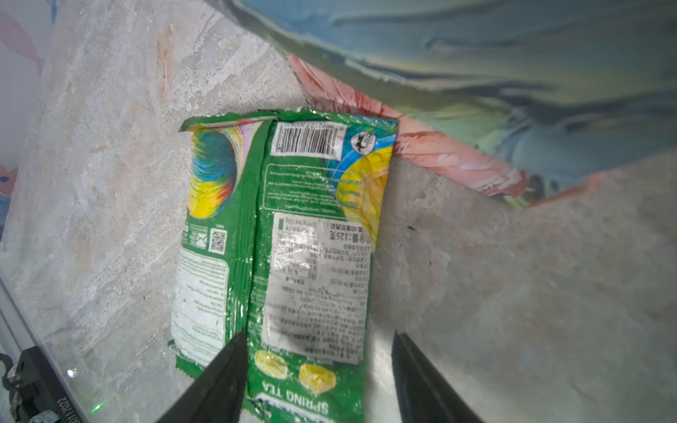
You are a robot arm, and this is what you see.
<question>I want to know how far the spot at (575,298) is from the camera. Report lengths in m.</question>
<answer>0.093m</answer>
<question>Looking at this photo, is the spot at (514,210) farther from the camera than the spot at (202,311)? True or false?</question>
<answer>false</answer>
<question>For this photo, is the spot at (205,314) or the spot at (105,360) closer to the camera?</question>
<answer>the spot at (205,314)</answer>
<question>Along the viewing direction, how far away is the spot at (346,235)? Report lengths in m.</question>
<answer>0.104m</answer>
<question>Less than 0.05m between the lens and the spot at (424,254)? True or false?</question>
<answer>false</answer>
